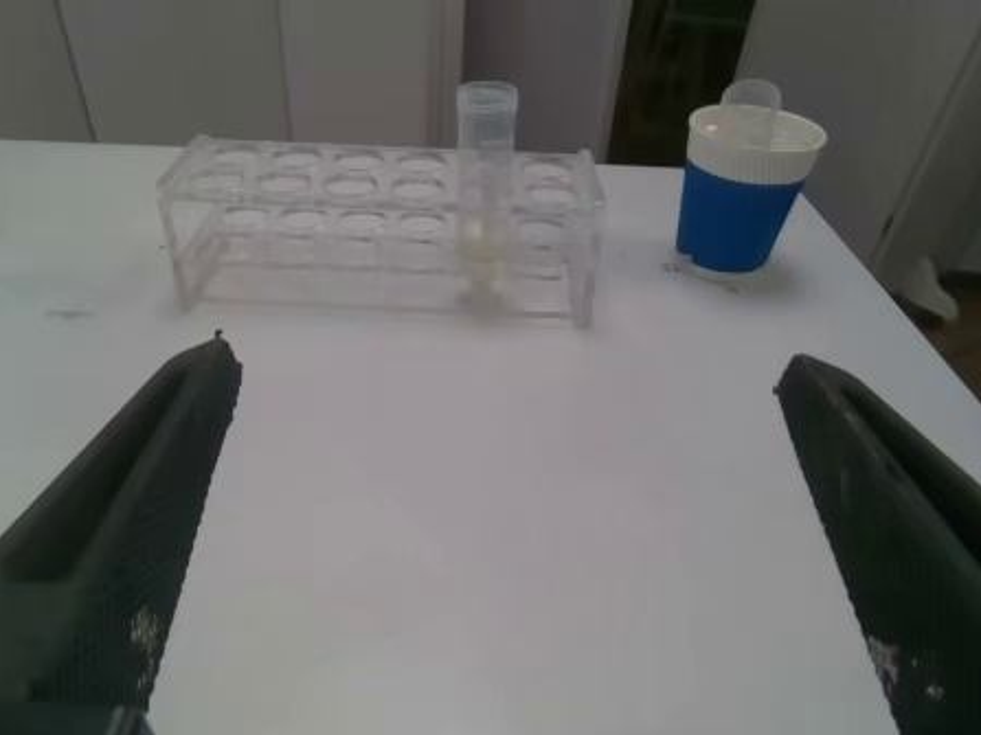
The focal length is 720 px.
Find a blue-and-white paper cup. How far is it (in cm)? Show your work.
Location: (745, 176)
Endpoints: (742, 272), (760, 108)
Span in pixels = sqrt((760 - 742)**2 + (272 - 108)**2) = 165 px
True span ~ 9.7 cm
Distance = focal length * true span / span in pixels = 720 * 9.7 / 165 = 42.3 cm
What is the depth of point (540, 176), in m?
0.41
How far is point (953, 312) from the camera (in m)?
1.68
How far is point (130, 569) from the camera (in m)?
0.08
